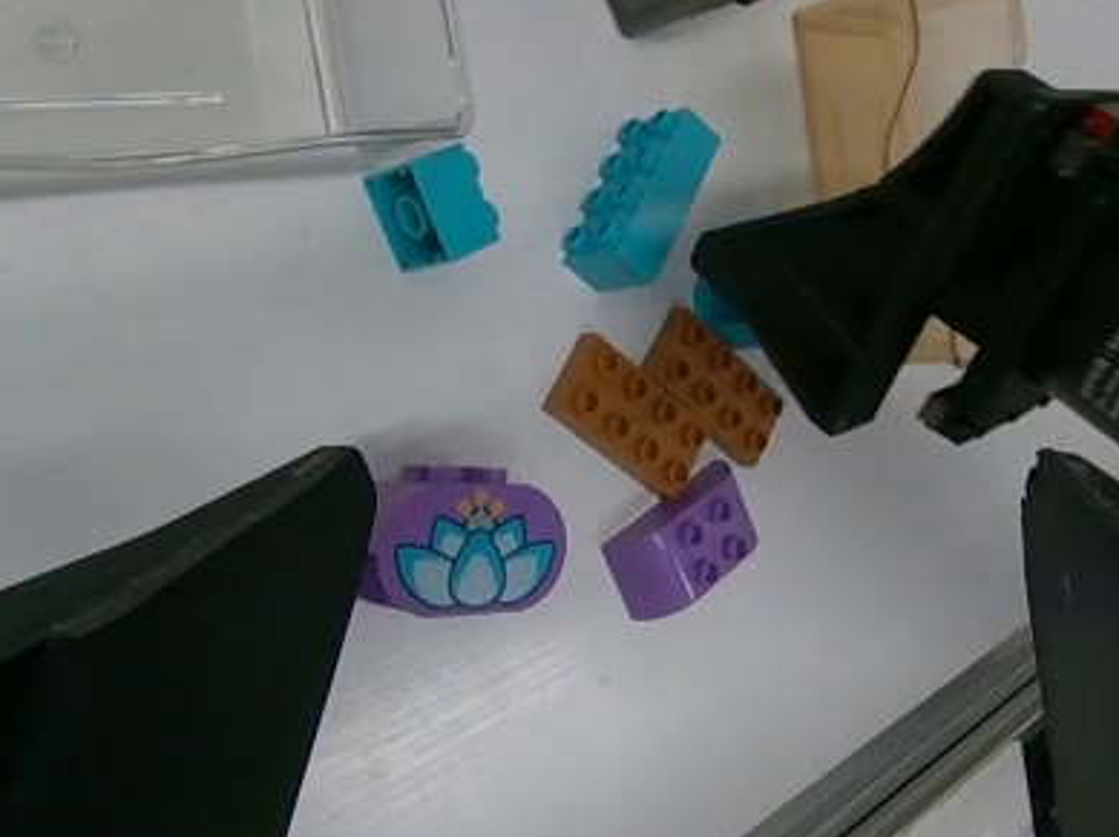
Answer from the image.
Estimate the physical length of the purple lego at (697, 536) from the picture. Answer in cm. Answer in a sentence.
I'd put the purple lego at (697, 536) at 5.6 cm.
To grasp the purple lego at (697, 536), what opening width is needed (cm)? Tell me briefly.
Somewhere near 3.4 cm.
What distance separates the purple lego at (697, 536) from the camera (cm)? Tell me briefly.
Estimated at 40.4 cm.
